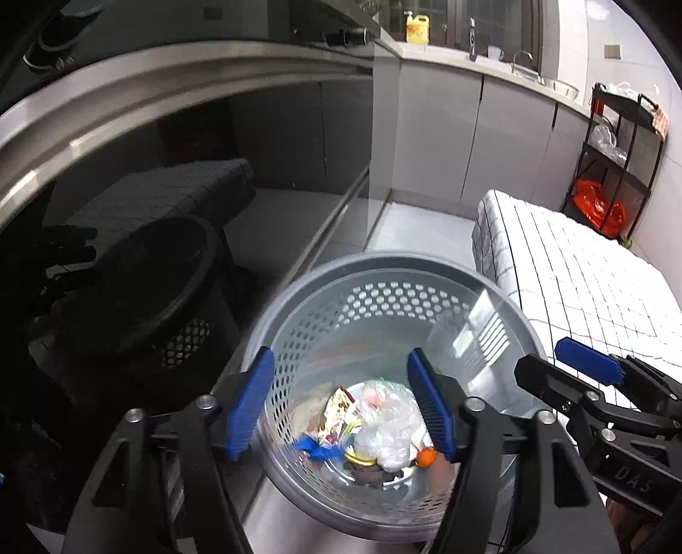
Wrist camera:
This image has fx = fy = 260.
(1) Is the grey perforated trash basket at column 383, row 266 further away from the camera than the spot at pixel column 189, row 363?
Solution: yep
(2) Is the blue strap at column 315, row 447 further away from the camera than the spot at pixel column 160, row 431?
Solution: yep
(3) Is the spot at pixel column 539, row 187 further away from the camera than the spot at pixel column 490, row 297?
Solution: yep
(4) Is the spot at pixel column 132, row 181 further away from the camera than the spot at pixel column 538, row 197?
Solution: nope
